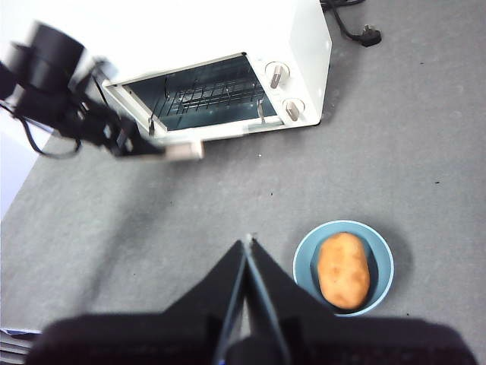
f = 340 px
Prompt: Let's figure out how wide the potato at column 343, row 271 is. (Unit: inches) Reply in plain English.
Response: roughly 2.4 in

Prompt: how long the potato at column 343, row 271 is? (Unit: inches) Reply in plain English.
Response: About 3.7 in, I think.

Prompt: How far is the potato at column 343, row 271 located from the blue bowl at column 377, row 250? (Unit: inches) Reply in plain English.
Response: Close to 2.2 in.

